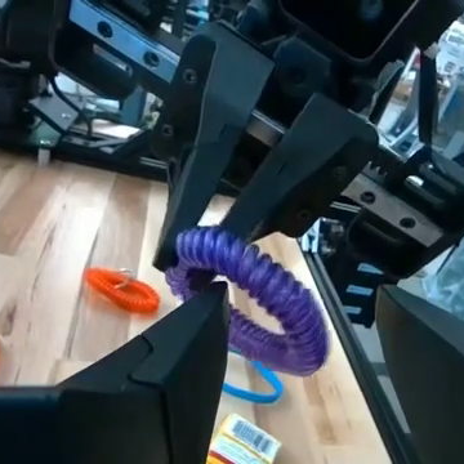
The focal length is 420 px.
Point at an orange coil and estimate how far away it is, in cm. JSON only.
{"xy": [128, 291], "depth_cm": 33.3}
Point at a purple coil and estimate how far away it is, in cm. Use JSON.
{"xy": [214, 251], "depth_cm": 9.9}
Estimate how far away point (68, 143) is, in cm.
50.3
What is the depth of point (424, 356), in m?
0.081
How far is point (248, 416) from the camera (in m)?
0.278
